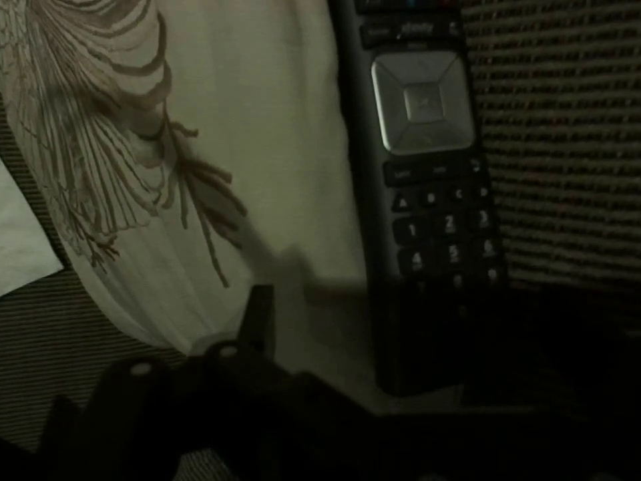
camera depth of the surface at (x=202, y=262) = 200 millimetres
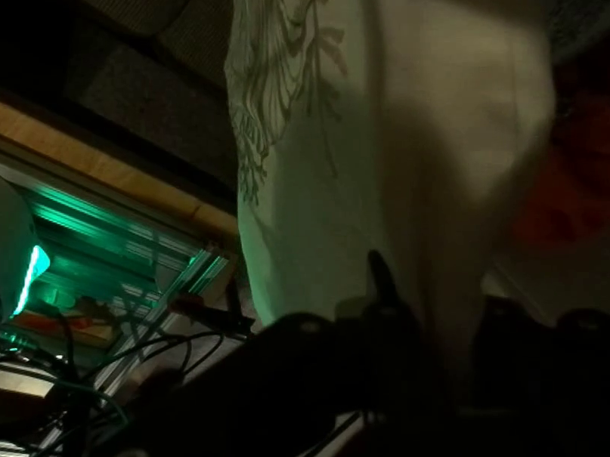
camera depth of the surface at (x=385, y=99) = 154 millimetres
